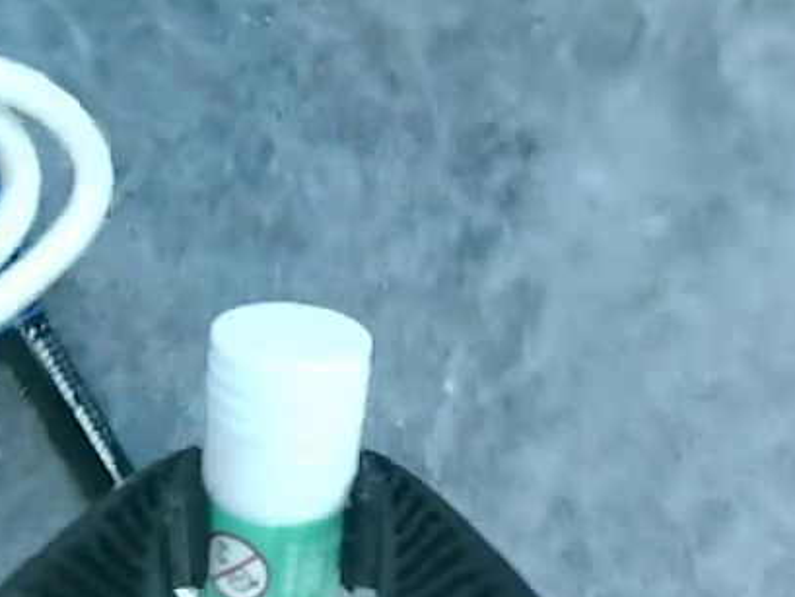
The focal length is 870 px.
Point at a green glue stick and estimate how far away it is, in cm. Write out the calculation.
Position in the image: (286, 362)
Opposite edges: (211, 537), (339, 545)
Size in pixels = sqrt((339 - 211)^2 + (545 - 537)^2) = 128 px
Physical size ≈ 1.7 cm
Depth = focal length * physical size / size in pixels = 870 * 1.7 / 128 = 11.6 cm
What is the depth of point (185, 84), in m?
0.155
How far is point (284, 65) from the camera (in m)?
0.153
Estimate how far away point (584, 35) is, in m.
0.149
